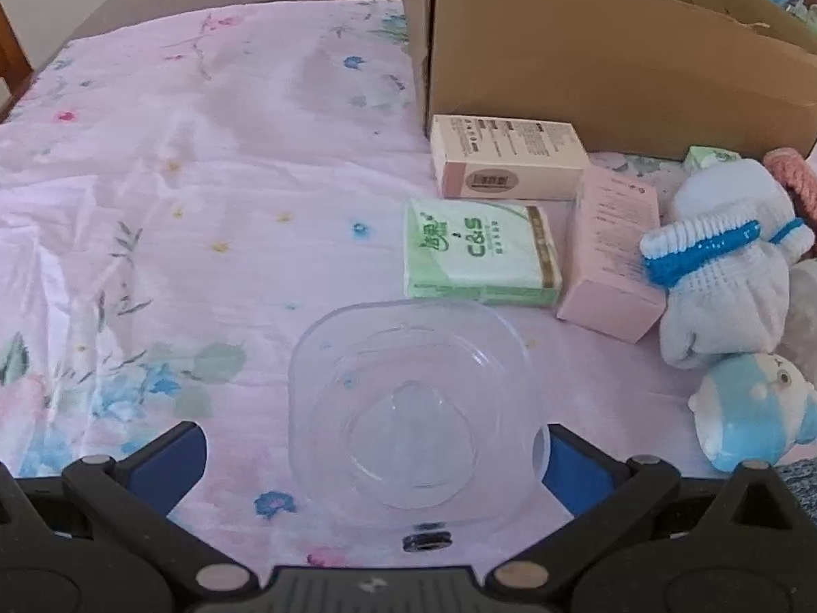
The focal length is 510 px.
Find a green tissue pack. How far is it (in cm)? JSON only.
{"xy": [489, 253], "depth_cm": 20.0}
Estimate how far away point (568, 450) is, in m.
0.12
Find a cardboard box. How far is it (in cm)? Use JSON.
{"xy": [622, 37], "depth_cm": 20.7}
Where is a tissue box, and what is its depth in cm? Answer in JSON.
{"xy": [610, 296], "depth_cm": 18.3}
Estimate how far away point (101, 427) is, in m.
0.17
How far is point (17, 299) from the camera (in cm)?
20.8
